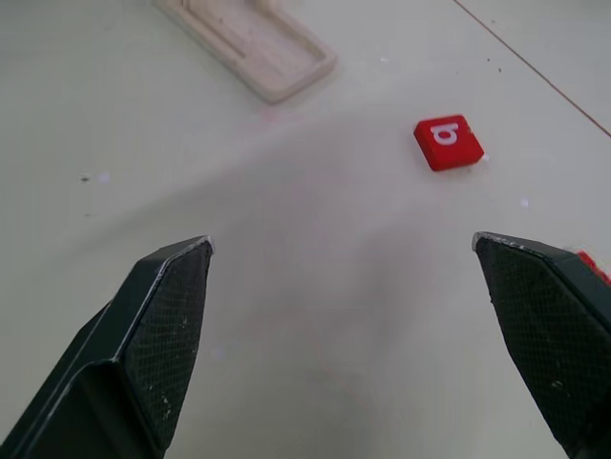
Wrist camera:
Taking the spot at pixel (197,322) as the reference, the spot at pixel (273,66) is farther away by 13.0 cm.
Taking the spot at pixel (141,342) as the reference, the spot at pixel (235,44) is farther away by 16.0 cm.
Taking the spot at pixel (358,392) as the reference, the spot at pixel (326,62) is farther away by 10.4 cm.
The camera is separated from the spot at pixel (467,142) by 19.3 cm.
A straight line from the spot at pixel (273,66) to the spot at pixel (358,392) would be 18.0 cm long.
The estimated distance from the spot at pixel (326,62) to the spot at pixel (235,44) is 5.6 cm.
